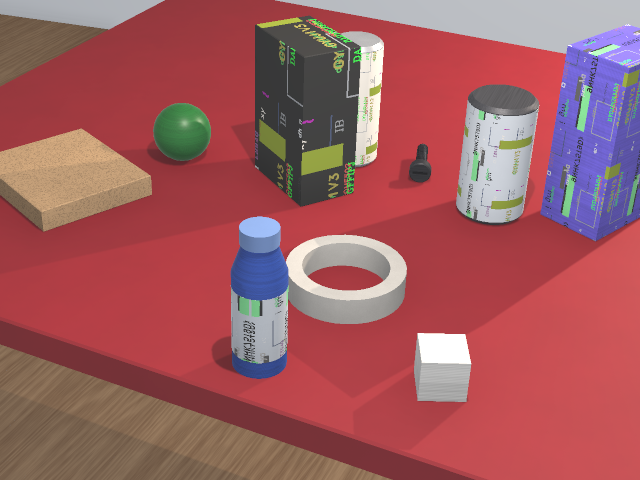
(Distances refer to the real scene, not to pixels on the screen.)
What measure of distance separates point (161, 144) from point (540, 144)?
16.54 inches

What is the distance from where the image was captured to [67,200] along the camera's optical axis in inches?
38.90

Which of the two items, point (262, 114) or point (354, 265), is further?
point (262, 114)

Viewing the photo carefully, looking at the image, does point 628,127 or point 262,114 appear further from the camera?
point 262,114

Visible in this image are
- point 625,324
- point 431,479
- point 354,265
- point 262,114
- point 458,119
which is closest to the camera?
point 431,479

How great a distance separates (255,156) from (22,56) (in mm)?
2887

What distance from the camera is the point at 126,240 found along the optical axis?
97.3 centimetres

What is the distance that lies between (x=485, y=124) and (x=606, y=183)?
12.4 cm

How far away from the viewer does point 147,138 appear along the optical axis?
3.797 feet

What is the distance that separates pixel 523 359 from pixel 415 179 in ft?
0.989

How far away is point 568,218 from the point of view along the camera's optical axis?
1.013 meters

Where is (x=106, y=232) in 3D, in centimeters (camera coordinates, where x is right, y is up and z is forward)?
(-20.0, 0.7, 98.4)

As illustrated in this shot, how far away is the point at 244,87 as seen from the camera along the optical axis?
1.287 metres

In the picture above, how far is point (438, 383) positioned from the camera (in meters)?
0.781

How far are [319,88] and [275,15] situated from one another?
0.567 metres

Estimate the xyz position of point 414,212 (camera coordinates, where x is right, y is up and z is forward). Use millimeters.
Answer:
(93, 27, 1035)

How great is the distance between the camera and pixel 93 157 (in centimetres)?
106.5

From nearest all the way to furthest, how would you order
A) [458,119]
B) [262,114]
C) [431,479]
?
[431,479] < [262,114] < [458,119]

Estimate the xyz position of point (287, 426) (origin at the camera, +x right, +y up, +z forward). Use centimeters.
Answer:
(-2.4, -13.8, 77.8)

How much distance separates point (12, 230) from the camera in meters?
0.982

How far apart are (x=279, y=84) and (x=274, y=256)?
297 mm

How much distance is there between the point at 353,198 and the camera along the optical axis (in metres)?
1.055
